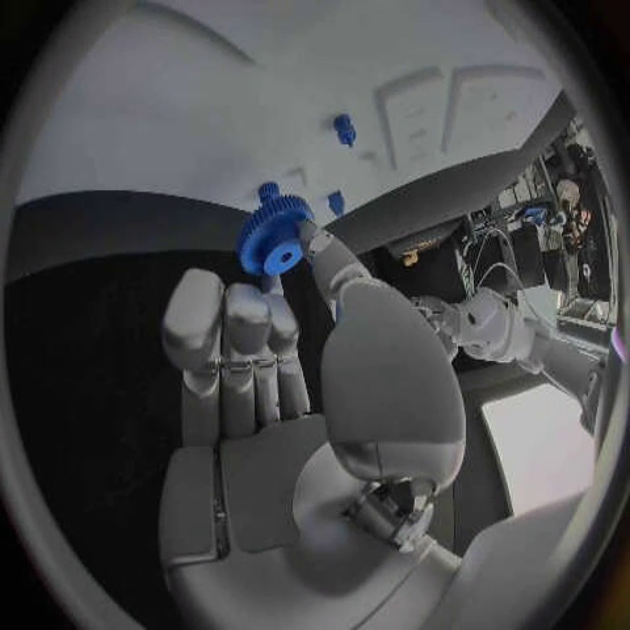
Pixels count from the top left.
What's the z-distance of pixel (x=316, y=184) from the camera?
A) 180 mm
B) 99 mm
A
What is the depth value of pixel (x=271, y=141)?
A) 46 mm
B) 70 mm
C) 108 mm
C
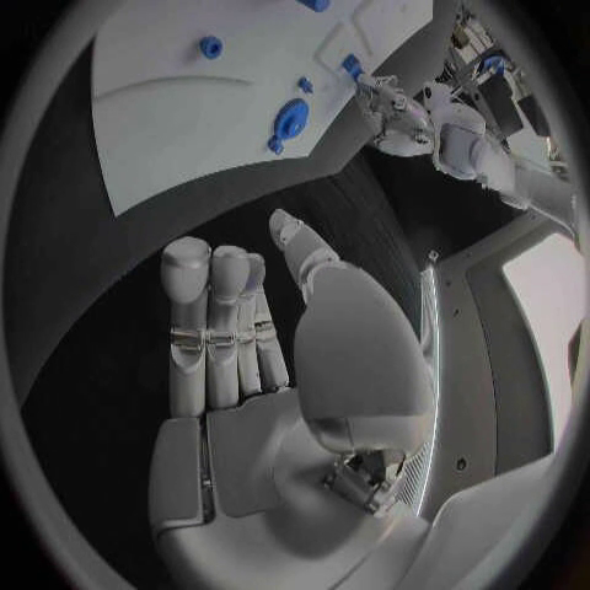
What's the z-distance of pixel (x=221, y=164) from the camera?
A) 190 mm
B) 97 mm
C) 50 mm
A
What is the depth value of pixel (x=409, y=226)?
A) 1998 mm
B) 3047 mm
A
